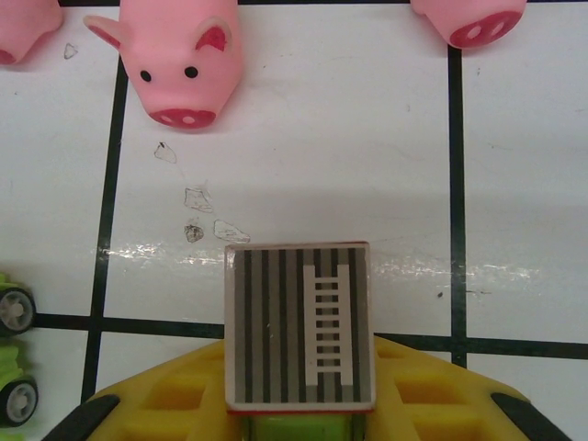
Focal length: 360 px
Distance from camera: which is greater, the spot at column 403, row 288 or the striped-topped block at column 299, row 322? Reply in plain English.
Comparing how far the spot at column 403, row 288 and the striped-topped block at column 299, row 322 are from the camera, the farther is the spot at column 403, row 288.
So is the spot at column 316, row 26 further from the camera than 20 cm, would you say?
no
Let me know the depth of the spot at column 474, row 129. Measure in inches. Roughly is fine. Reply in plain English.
From where the picture was taken, the spot at column 474, row 129 is about 4 in away.
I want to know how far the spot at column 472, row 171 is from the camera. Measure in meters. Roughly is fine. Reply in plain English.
The distance between the lens and the spot at column 472, row 171 is 0.10 m.
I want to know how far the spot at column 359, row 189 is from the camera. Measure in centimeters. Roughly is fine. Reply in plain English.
In this image, the depth of the spot at column 359, row 189 is roughly 10 cm.
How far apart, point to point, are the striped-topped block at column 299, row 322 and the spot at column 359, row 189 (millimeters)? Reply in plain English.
The segment joining the striped-topped block at column 299, row 322 and the spot at column 359, row 189 has a length of 51 mm.
